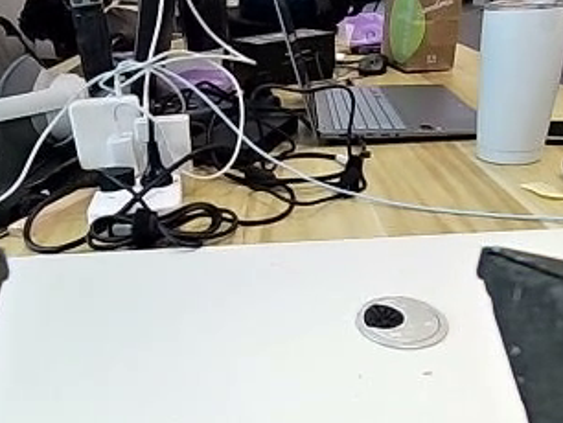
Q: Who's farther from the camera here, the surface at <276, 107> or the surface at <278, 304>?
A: The surface at <276, 107>
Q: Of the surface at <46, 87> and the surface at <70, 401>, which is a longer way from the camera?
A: The surface at <46, 87>
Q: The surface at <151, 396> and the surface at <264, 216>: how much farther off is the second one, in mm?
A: Approx. 245 mm
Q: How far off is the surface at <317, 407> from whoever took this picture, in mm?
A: Approx. 307 mm
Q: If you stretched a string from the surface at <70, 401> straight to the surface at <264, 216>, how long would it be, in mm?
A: Approx. 289 mm
